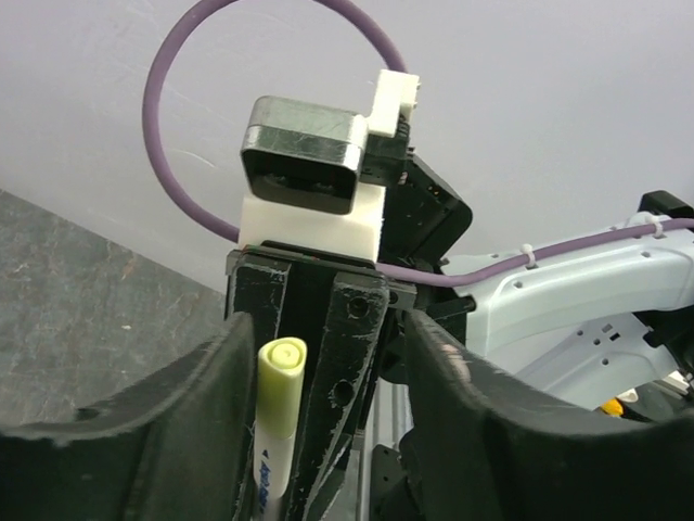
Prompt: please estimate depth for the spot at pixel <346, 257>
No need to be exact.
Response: about 19 cm

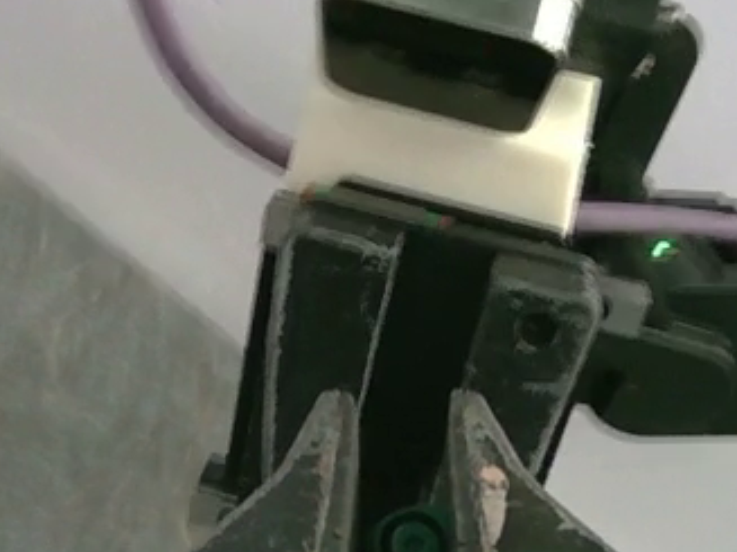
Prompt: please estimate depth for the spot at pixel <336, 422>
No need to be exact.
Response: about 13 cm

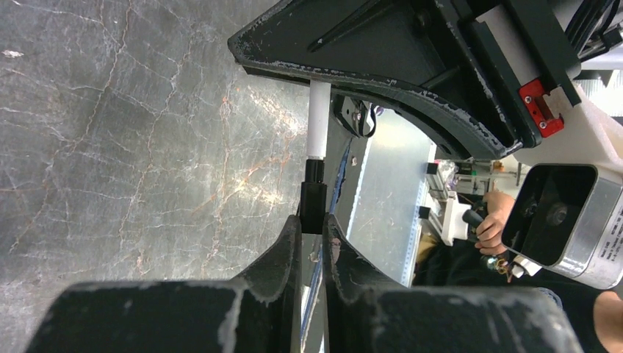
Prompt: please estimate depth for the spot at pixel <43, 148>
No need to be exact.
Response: about 13 cm

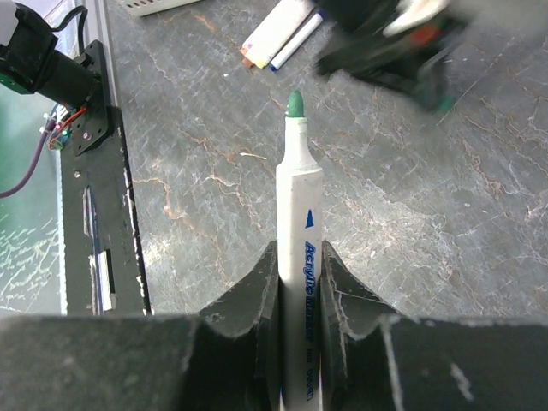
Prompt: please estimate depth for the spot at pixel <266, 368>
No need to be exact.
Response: about 7 cm

